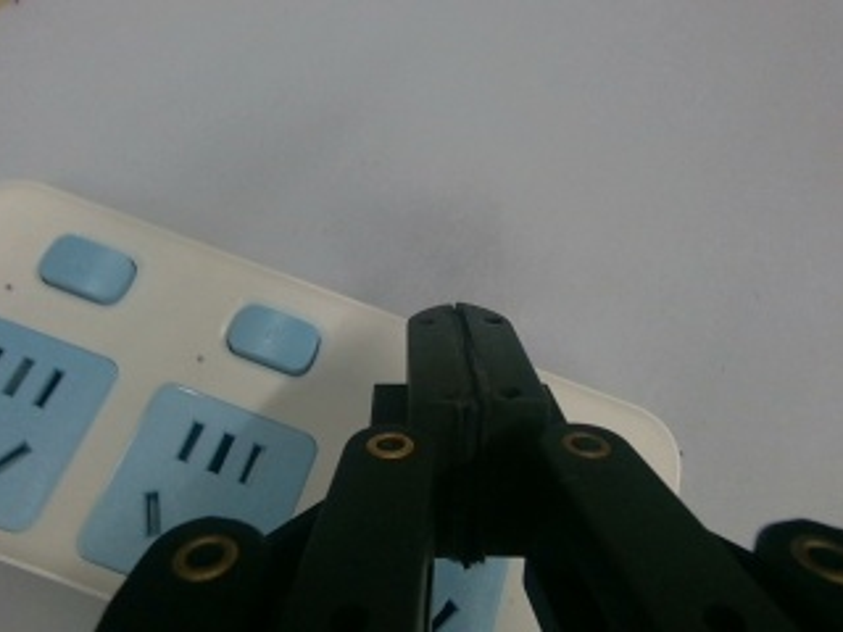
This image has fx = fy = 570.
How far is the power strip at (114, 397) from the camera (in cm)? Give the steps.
Physical size ~ 7.0 cm
Edges: (49, 575), (174, 234)
Size in pixels = sqrt((174 - 49)**2 + (575 - 234)**2) = 363 px
Depth = focal length * physical size / size in pixels = 570 * 7.0 / 363 = 11.0 cm
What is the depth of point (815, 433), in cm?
16.7
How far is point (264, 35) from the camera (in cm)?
19.1
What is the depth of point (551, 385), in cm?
12.1
